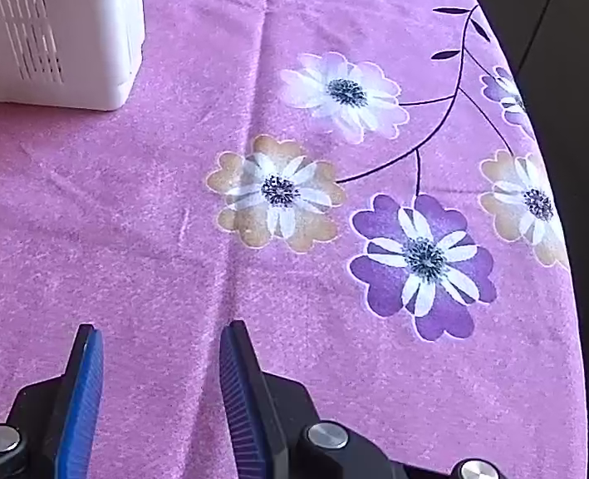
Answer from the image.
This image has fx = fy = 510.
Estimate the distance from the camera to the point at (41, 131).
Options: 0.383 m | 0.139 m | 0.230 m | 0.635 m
0.230 m
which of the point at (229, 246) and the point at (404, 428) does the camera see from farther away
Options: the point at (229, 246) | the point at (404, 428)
the point at (229, 246)
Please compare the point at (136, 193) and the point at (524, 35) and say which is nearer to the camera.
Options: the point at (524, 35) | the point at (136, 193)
the point at (136, 193)
